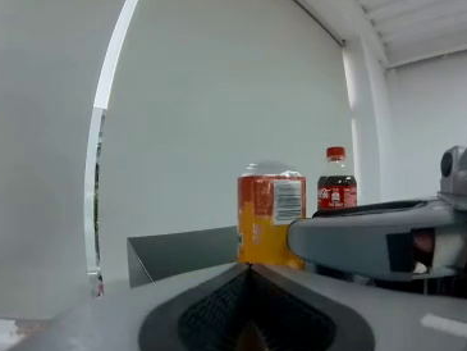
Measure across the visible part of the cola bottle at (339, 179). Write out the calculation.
True size ≈ 5.4 cm
Opposite edges: (319, 179), (355, 179)
Size in pixels = 355 - 319 = 36 px
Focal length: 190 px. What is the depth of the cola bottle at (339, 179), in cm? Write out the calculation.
Depth = focal length * true size / size in pixels = 190 * 5.4 / 36 = 28.5 cm
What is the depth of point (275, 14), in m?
1.005
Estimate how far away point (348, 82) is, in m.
1.637
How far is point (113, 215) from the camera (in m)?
0.482
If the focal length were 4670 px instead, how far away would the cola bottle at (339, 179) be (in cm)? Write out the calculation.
Depth = focal length * true size / size in pixels = 4670 * 5.4 / 36 = 700.5 cm
